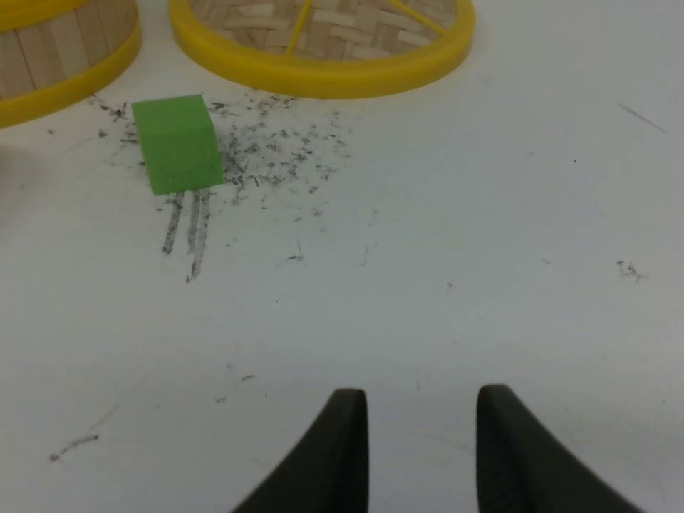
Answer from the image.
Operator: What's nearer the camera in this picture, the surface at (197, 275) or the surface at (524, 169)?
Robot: the surface at (197, 275)
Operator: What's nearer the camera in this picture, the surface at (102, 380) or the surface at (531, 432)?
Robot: the surface at (531, 432)
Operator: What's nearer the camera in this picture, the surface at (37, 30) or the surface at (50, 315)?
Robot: the surface at (50, 315)
